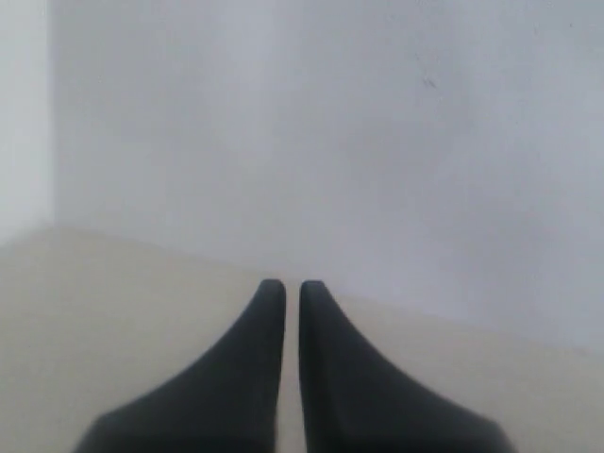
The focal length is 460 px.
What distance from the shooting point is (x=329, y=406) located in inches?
2.51

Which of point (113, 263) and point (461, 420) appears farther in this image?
point (113, 263)

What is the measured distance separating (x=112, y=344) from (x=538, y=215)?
0.488 m

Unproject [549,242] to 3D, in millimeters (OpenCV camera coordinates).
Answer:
(287, 42, 540)

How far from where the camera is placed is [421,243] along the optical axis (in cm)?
57.7

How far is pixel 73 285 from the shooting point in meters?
0.576

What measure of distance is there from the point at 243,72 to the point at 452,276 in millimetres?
360

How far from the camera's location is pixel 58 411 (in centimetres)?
39.4

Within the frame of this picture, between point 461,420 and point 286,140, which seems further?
point 286,140

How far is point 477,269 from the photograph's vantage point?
57.1 centimetres

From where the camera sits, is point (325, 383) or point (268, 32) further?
point (268, 32)

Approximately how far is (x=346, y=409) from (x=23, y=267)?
2.112 ft

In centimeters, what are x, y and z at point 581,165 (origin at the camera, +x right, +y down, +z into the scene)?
(30.4, -4.3, 50.6)

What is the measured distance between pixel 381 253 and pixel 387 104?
188 mm

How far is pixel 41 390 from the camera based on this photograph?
41.2 cm

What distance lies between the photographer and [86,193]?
67.8 cm

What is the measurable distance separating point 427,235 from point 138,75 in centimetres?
42.1

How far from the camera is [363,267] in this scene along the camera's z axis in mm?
606

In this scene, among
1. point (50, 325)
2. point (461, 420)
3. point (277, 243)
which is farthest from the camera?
point (277, 243)

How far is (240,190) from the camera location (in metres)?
0.616

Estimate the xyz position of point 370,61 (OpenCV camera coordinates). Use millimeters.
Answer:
(79, -162, 525)

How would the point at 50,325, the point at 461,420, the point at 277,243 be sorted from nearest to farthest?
the point at 461,420 < the point at 50,325 < the point at 277,243

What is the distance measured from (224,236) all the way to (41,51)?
0.343 m
